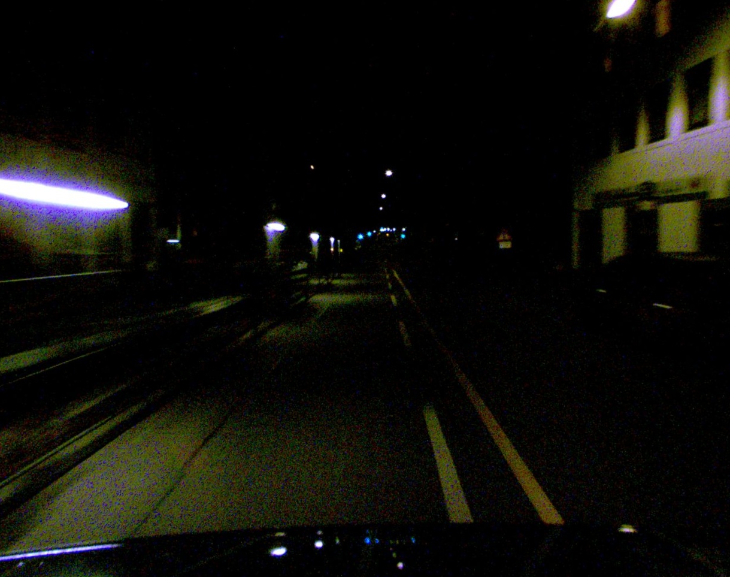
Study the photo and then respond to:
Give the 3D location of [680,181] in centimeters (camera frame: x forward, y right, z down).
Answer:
(1427, 845, -288)

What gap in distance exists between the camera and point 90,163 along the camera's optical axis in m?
23.0

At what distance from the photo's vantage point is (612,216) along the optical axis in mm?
18657

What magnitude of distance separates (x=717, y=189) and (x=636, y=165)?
4.27 meters

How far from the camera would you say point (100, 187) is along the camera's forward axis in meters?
23.8

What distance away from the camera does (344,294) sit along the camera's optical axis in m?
19.2

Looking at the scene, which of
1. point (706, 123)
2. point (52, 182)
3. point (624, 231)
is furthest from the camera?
point (52, 182)

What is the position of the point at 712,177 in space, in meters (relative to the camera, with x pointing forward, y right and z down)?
(12.87, 8.40, -2.70)

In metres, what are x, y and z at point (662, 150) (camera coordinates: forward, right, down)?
(15.15, 8.47, -3.94)

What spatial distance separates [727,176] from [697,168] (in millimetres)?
1181

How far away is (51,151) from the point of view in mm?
20237

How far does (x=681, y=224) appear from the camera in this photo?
47.3 ft

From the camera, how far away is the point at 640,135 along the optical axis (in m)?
16.4

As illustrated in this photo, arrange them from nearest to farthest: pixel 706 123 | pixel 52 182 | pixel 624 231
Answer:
pixel 706 123 → pixel 624 231 → pixel 52 182

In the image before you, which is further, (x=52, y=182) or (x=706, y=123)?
(x=52, y=182)

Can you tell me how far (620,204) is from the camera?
17952 mm

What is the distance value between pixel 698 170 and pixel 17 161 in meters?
20.8

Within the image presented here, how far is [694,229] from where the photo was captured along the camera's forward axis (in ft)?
45.2

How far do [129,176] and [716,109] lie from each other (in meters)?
24.3

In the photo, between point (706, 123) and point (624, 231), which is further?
point (624, 231)

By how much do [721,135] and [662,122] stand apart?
2922 millimetres

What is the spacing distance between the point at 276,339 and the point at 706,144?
448 inches
